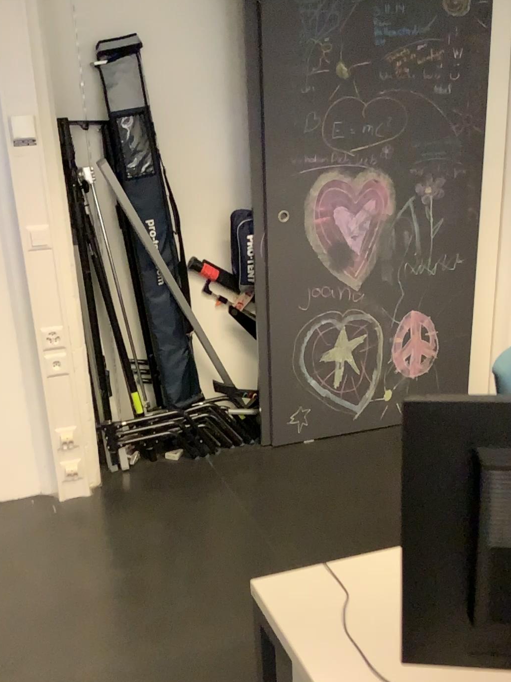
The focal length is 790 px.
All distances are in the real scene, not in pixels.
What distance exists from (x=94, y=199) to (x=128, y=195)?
140mm

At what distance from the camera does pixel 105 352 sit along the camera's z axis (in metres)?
3.35

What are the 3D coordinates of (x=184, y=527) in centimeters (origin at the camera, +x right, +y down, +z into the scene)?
(-27, 72, 300)

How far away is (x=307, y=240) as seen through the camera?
11.2 feet

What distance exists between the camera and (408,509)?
0.91 metres

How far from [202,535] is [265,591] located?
1.62 m

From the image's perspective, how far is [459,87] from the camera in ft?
11.4

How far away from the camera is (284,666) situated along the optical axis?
1.64 m

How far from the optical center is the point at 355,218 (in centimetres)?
349

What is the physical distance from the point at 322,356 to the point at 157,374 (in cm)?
75

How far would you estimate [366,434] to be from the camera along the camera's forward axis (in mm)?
3776

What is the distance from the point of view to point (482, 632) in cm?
93

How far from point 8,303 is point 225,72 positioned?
1.35m

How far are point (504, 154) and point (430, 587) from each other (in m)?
3.04

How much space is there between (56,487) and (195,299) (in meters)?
1.05

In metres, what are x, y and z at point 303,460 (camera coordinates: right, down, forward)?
(0.21, 0.54, 3.54)

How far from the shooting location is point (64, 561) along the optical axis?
2.79m

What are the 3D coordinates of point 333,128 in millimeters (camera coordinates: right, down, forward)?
(320, -875, 3337)
